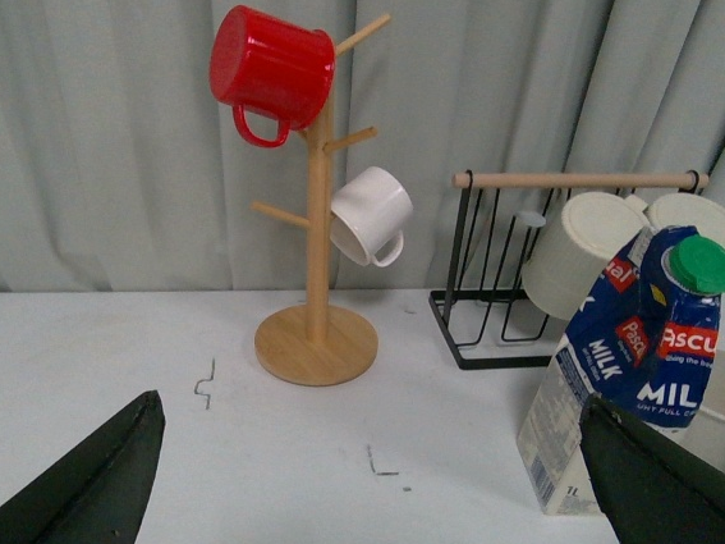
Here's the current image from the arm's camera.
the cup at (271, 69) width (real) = 8.8 centimeters.
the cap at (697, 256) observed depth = 27.1 centimeters.
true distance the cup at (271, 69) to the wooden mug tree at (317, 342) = 26.9 centimeters.
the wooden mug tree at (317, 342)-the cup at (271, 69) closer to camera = The cup.
